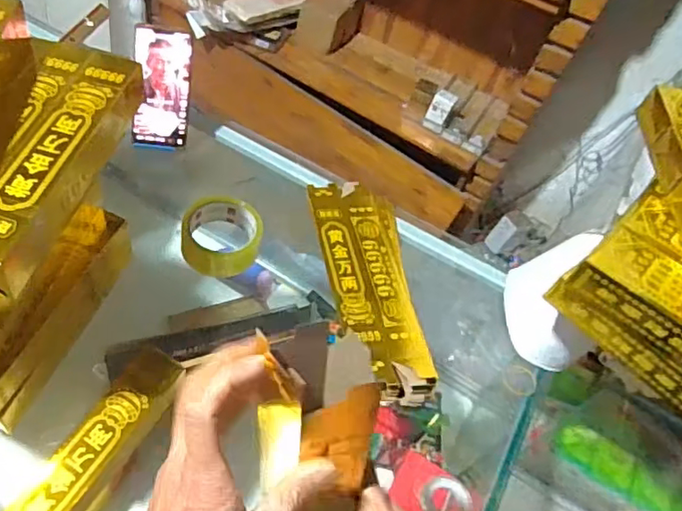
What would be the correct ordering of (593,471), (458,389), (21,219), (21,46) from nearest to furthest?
(21,219) < (21,46) < (593,471) < (458,389)

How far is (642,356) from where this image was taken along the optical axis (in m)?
0.54

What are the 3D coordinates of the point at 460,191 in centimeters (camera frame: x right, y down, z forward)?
(28.8, -17.0, 161.6)

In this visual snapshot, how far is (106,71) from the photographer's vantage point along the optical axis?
45.4 centimetres

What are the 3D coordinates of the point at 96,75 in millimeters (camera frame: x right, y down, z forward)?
(-204, -150, 450)

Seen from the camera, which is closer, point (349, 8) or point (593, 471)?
point (593, 471)

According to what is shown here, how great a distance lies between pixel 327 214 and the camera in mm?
723

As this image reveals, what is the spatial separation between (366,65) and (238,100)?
1.292 ft

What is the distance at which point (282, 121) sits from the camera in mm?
1742

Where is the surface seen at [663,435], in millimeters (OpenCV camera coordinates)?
(353, 203, 770)

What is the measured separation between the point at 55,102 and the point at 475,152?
1271mm

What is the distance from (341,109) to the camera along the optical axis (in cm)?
169.8

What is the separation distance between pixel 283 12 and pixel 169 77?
104.8cm

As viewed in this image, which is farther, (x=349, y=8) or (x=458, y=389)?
(x=349, y=8)

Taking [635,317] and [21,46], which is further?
[635,317]

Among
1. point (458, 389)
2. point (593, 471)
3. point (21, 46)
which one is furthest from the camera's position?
point (458, 389)

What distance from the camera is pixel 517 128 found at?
1468 millimetres

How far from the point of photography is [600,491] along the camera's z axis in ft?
2.74

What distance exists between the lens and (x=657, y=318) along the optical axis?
509mm

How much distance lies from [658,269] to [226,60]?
146.2 centimetres

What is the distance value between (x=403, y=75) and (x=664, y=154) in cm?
117.9

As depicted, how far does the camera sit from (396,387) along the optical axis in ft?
2.00

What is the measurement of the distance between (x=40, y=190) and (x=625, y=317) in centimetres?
46.2
